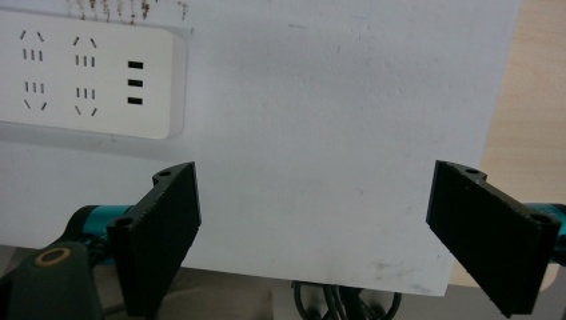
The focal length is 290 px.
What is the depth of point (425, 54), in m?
0.240
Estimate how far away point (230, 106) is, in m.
0.258
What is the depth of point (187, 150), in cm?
26.6
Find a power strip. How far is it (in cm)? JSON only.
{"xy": [92, 79], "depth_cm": 22.8}
